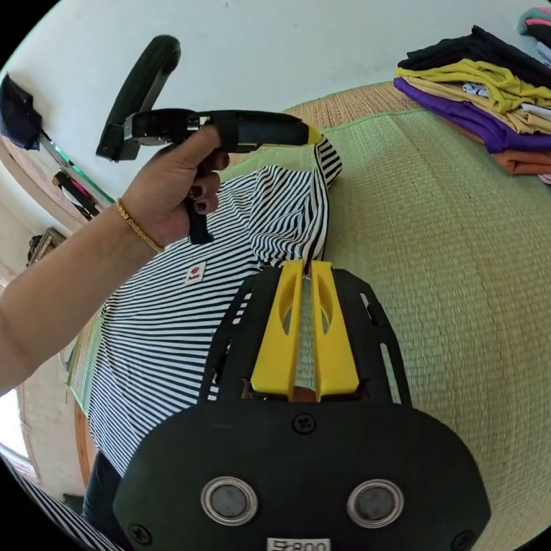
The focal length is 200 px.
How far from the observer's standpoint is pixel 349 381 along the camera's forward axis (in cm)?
5.9

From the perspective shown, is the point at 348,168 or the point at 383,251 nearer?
the point at 383,251

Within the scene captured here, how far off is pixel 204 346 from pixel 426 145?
0.471 meters

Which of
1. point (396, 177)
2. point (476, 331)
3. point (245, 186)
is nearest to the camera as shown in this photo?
point (476, 331)

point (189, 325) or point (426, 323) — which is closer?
point (426, 323)

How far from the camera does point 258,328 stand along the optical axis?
8.0cm

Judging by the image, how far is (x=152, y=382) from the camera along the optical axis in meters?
0.306

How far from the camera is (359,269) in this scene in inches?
8.34

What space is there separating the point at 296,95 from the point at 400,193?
23.87 inches

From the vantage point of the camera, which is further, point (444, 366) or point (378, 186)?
point (378, 186)

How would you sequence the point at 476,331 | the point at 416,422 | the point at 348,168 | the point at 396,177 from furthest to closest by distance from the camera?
the point at 348,168 > the point at 396,177 > the point at 476,331 > the point at 416,422

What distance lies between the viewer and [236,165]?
518 millimetres

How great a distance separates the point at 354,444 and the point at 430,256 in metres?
0.206

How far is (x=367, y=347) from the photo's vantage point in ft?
0.222

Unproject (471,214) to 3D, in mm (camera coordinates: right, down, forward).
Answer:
(227, -70, 156)

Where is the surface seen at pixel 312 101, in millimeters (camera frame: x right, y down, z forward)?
(104, -585, 520)

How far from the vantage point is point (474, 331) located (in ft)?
0.391

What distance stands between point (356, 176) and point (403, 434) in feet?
1.073

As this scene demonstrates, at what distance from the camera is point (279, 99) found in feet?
1.806

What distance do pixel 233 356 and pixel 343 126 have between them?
50.0 centimetres

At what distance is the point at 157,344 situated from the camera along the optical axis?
1.115ft

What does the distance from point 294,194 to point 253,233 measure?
0.321 ft

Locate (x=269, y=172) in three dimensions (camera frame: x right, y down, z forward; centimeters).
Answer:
(-1.6, -20.8, 37.8)
